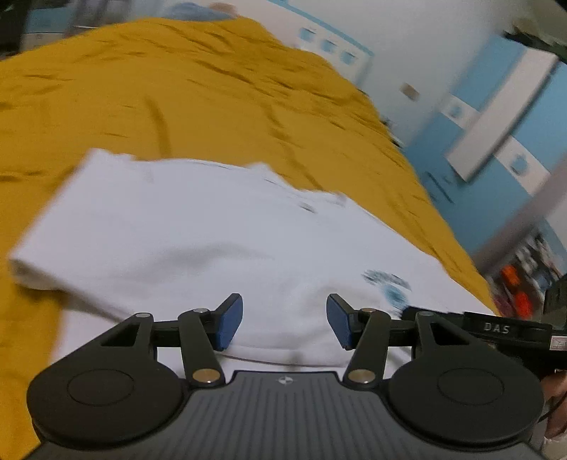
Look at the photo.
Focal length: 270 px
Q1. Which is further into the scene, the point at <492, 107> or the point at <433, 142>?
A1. The point at <433, 142>

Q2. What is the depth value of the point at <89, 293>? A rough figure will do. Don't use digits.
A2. One hundred forty millimetres

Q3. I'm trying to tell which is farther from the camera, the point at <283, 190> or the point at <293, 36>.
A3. The point at <293, 36>

